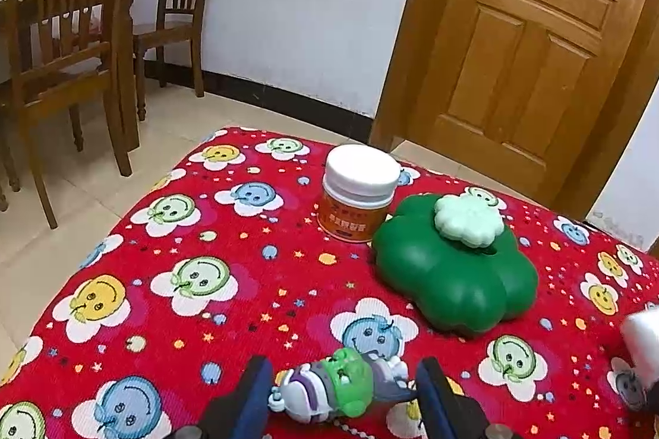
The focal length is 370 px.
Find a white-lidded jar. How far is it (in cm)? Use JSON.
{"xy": [360, 177], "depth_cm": 17.9}
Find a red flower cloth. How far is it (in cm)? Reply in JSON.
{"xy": [222, 268], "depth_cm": 17.1}
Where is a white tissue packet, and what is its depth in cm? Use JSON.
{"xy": [658, 349], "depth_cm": 13.9}
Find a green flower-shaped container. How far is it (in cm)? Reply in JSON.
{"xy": [463, 289], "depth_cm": 16.4}
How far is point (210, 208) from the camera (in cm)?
20.0
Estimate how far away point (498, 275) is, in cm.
17.5
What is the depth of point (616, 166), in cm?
108.1
